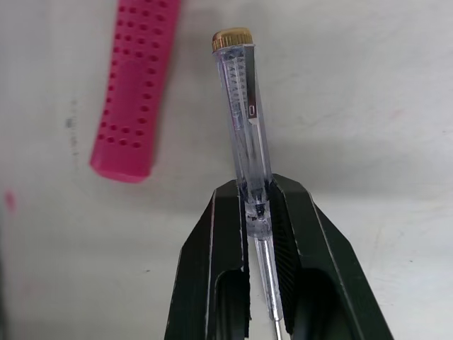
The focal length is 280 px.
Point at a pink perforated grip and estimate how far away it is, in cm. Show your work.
Location: (122, 157)
Edge pixels: (108, 83), (161, 92)
Apparent size = sqrt((161 - 108)^2 + (92 - 83)^2) = 54 px
Actual size ≈ 2.1 cm
Depth = focal length * actual size / apparent size = 280 * 2.1 / 54 = 10.9 cm
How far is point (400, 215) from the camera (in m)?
0.106
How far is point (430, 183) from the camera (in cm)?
10.2
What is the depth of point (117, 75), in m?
0.106
